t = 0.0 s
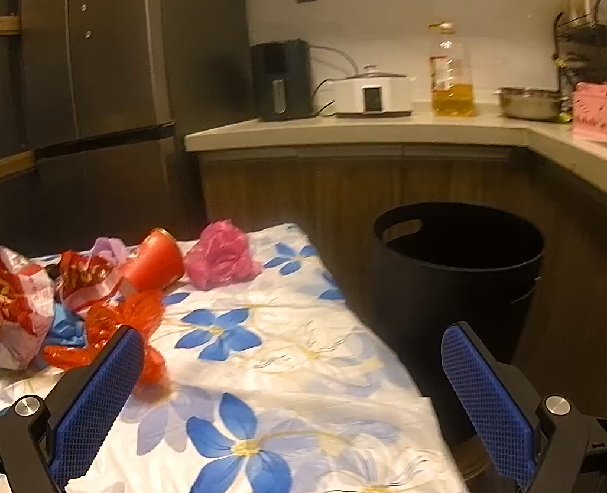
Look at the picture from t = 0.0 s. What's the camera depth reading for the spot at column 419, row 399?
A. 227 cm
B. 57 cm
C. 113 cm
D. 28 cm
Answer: D. 28 cm
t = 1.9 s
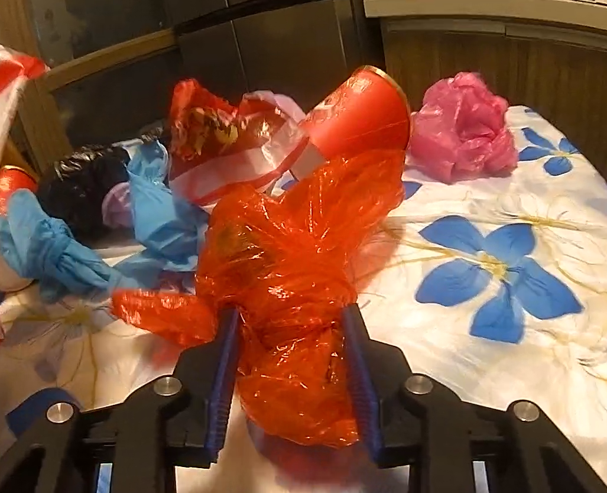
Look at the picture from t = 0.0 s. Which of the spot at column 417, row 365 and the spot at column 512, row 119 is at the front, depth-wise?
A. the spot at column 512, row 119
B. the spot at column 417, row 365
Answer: B. the spot at column 417, row 365
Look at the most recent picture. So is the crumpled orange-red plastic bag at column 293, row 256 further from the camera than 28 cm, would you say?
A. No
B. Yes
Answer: A. No
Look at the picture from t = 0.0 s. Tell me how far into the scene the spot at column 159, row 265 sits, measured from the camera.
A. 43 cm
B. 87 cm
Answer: A. 43 cm
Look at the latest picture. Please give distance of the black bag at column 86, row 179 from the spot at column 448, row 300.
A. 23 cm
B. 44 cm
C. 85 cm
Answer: A. 23 cm
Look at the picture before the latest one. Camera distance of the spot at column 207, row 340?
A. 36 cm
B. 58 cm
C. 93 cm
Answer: A. 36 cm
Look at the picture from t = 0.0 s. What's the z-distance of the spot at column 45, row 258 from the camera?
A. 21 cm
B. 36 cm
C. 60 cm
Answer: C. 60 cm
